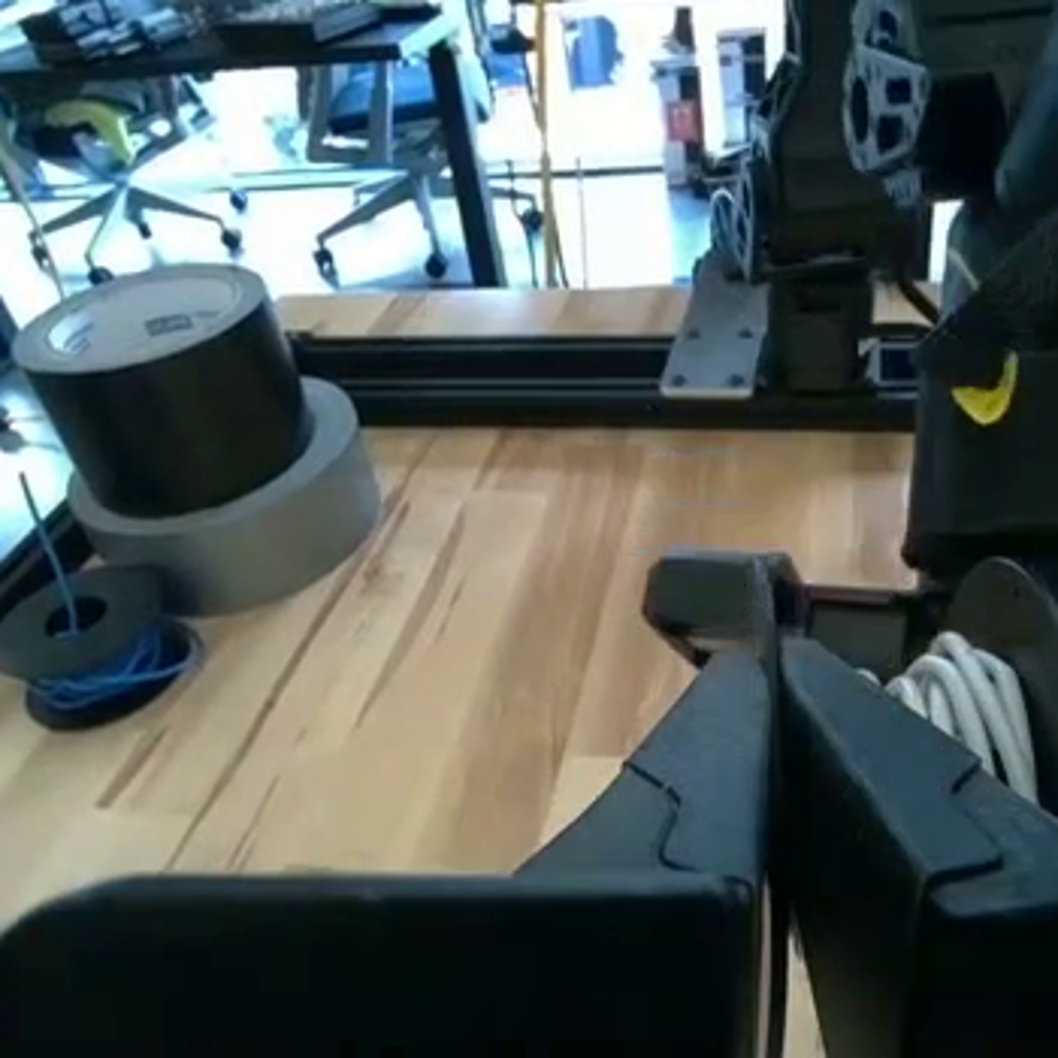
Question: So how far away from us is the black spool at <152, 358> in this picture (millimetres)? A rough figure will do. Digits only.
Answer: 390

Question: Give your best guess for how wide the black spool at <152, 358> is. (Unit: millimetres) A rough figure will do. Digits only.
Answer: 100

